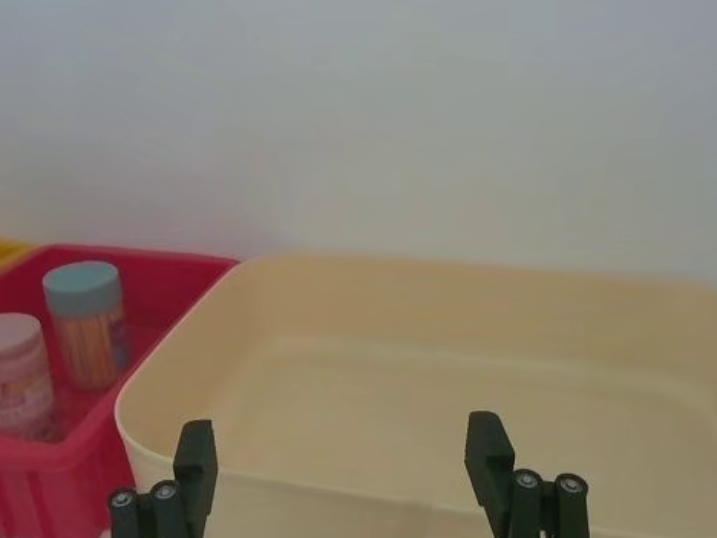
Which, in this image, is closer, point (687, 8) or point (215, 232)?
point (687, 8)

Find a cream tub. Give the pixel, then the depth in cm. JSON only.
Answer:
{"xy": [680, 396], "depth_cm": 37.3}

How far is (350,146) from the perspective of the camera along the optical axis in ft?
1.35

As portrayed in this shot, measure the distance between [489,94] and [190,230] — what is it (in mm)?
242

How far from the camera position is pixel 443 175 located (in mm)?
407

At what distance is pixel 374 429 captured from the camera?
35.3 cm

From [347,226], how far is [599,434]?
212 millimetres

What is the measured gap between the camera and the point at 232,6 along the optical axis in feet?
1.26

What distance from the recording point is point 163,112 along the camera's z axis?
16.88 inches

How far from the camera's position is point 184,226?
1.541 ft

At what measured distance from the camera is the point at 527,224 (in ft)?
1.34

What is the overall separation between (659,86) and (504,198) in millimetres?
104

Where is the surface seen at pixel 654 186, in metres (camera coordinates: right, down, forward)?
(0.177, -0.049, 0.380)

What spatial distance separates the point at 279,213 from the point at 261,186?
0.02 m

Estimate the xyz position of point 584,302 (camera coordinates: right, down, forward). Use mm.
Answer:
(143, 22, 394)

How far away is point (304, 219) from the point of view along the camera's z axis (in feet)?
1.46
